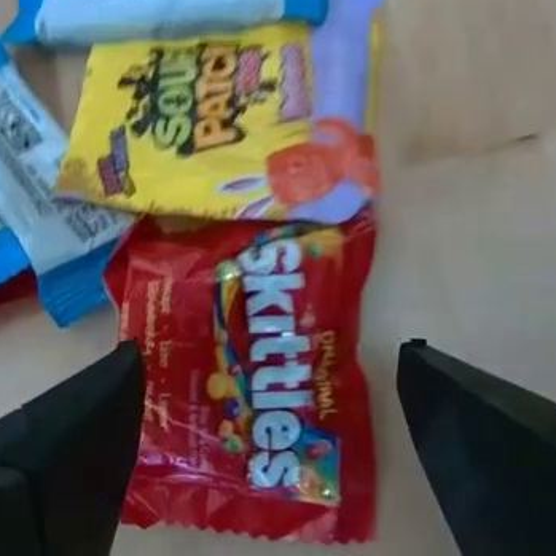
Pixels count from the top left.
Input: Would you say the gripper sits to the left of the yellow Sour Patch packet at (190, 118)? Yes or no?
Output: No
Input: Would going 7.8 cm forward take the gripper's fingertips beyond the yellow Sour Patch packet at (190, 118)? Yes or no?
Output: Yes
